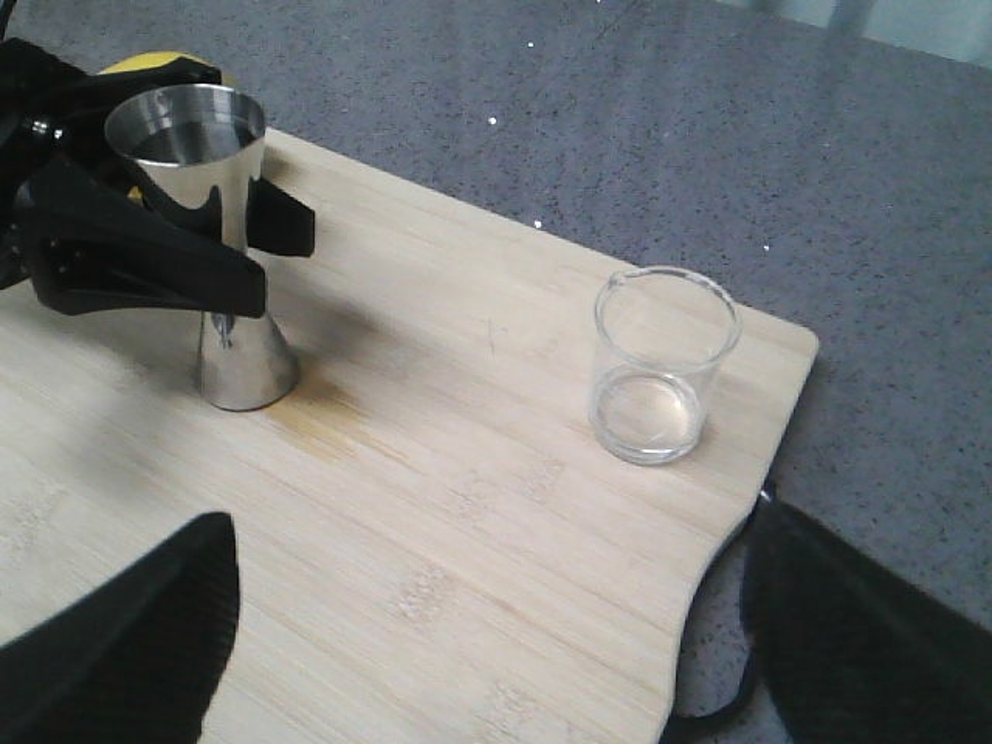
1. By how much, and which way, is the jigger off to the side of the gripper?
a. left: 9.9 centimeters
b. right: 9.9 centimeters
a
2. What distance separates the jigger from the camera?
a. 11.7 centimeters
b. 24.8 centimeters
c. 2.6 centimeters
d. 5.5 centimeters
b
